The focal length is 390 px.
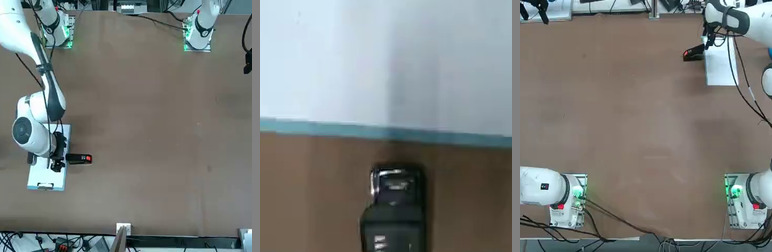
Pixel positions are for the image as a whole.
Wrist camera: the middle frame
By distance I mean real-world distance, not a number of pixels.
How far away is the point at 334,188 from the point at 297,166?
0.098 feet

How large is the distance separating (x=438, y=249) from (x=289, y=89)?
15.4 centimetres

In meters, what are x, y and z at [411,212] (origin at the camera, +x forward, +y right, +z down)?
(0.199, 0.013, 0.044)

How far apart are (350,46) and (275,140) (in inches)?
3.28

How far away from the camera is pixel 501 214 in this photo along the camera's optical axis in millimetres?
273

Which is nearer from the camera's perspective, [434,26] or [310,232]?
[434,26]

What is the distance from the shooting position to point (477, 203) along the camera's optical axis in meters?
0.273

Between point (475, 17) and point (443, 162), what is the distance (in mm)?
99

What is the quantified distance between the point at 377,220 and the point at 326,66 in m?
0.117

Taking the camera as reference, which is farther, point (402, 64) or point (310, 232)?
point (310, 232)

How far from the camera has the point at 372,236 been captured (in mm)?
196

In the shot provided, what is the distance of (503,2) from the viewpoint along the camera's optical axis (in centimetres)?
25.1

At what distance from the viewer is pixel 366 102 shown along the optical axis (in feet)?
0.872

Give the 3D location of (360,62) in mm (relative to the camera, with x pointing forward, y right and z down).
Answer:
(262, -17, -42)

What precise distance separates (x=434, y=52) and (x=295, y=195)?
0.139 m

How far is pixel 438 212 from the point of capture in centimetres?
27.6

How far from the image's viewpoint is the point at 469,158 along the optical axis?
10.59 inches

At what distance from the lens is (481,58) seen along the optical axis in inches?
10.11

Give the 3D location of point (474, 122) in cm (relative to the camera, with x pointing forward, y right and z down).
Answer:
(26.4, 6.0, -0.2)

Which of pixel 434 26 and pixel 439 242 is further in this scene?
pixel 439 242

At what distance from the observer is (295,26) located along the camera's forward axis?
0.261 meters
